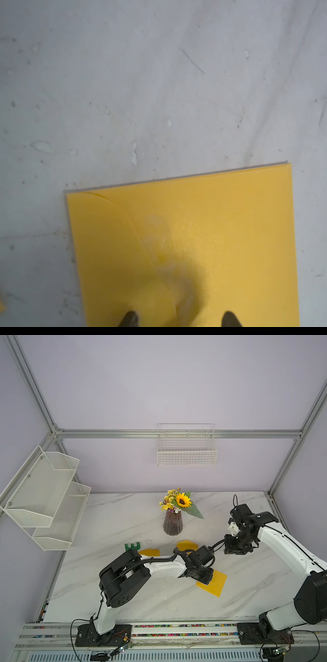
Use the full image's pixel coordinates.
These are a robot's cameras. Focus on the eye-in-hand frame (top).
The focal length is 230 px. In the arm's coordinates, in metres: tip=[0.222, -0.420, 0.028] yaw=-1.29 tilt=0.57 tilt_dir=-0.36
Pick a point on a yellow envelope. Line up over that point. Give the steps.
Yellow envelope: at (214, 241)
Spot straight below the gripper: (174, 311)
Error right in the image ≈ 0.020 m
Error up in the image ≈ 0.029 m
Image right, in the arm's axes = (cos(yaw), sin(yaw)) = (cos(-1.29), sin(-1.29)) = (0.277, -0.961)
Image up, in the arm's axes = (-sin(yaw), cos(yaw)) = (0.961, 0.277)
Move = error right × image right + error up × image up = 0.020 × (0.277, -0.961) + 0.029 × (0.961, 0.277) = (0.033, -0.011) m
Target = tip + move = (0.222, -0.420) + (0.033, -0.011) = (0.255, -0.431) m
Length of the move = √(0.033² + (-0.011)²) = 0.035 m
Lined up before moving (within 0.02 m)? 0.035 ≥ 0.02, so no
